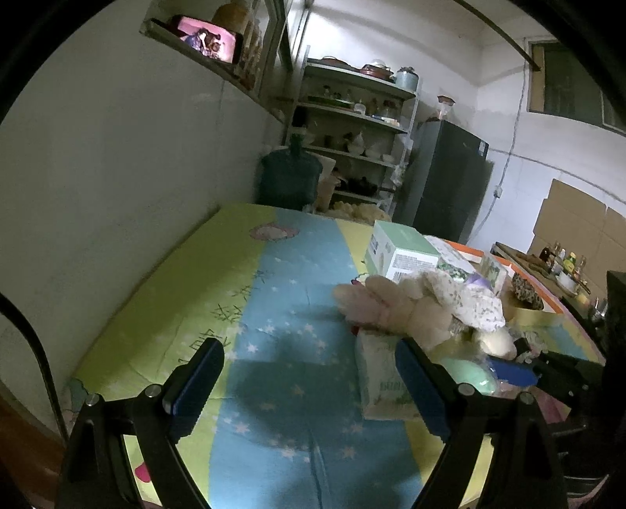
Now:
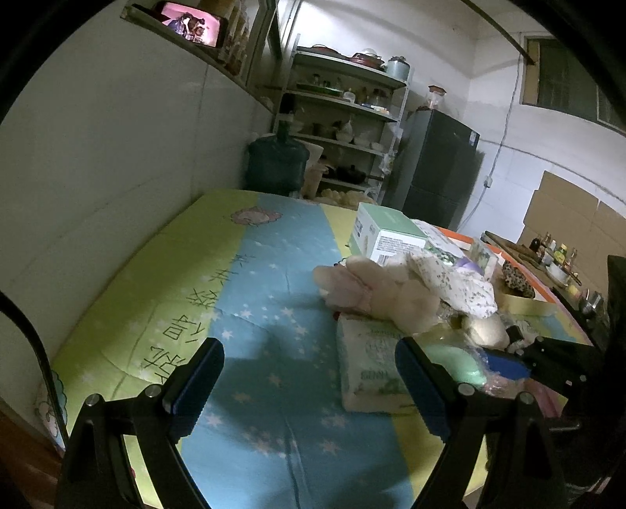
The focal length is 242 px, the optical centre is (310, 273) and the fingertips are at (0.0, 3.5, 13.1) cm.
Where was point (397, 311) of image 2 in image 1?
[412, 326]
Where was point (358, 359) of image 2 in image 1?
[377, 372]
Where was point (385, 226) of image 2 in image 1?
[400, 245]
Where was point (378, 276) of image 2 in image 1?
[395, 294]
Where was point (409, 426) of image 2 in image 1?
[420, 431]
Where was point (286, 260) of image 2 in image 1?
[305, 277]
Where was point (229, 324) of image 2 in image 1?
[254, 338]
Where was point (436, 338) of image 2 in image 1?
[448, 352]
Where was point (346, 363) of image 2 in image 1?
[366, 376]
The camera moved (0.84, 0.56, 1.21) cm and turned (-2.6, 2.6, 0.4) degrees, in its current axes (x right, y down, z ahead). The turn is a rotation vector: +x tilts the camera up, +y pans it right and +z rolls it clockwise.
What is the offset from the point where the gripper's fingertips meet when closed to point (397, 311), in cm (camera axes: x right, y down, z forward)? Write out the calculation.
Match in image 1: (412, 326)
Lens distortion: small
Without the rotation = (412, 326) rotated by (2.6, -2.6, -0.4) degrees = (399, 313)
Parallax in x = 399 - 397 = 2 px, too small to triangulate
Depth by eye ≈ 16.3 cm
Right of the camera ≈ 6.2 cm
Down from the camera ≈ 2.7 cm
Offset = (right, down, depth) - fingertips = (6.2, 2.7, 16.3) - (0.0, 3.5, 13.1) = (6.2, -0.8, 3.2) cm
If I closed now, would that point be between the fingertips? no
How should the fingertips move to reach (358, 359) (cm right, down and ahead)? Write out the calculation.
Match in image 1: (377, 372)
Lens distortion: small
Without the rotation = (377, 372) rotated by (2.6, -2.6, -0.4) degrees = (365, 358)
Parallax in x = 365 - 358 = 7 px, too small to triangulate
Depth by eye ≈ 14.3 cm
Right of the camera ≈ 3.0 cm
Down from the camera ≈ 5.4 cm
Offset = (right, down, depth) - fingertips = (3.0, 5.4, 14.3) - (0.0, 3.5, 13.1) = (3.0, 1.9, 1.2) cm
If I closed now, would that point be between the fingertips? no
